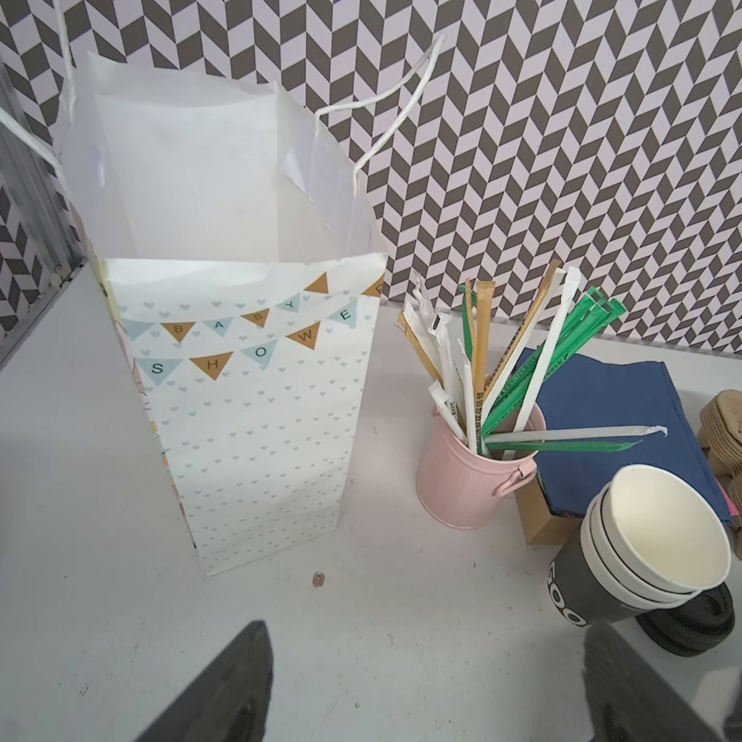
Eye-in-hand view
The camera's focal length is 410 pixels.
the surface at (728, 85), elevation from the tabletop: 321 mm.
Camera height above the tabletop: 372 mm.
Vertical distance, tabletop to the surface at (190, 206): 189 mm.
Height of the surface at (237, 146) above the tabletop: 231 mm.
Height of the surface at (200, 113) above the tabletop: 250 mm.
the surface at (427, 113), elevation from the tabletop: 230 mm.
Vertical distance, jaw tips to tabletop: 270 mm.
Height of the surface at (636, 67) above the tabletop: 314 mm.
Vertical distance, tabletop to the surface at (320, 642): 0 mm.
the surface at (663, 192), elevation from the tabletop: 208 mm.
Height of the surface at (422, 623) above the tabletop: 0 mm.
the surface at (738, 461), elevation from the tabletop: 50 mm.
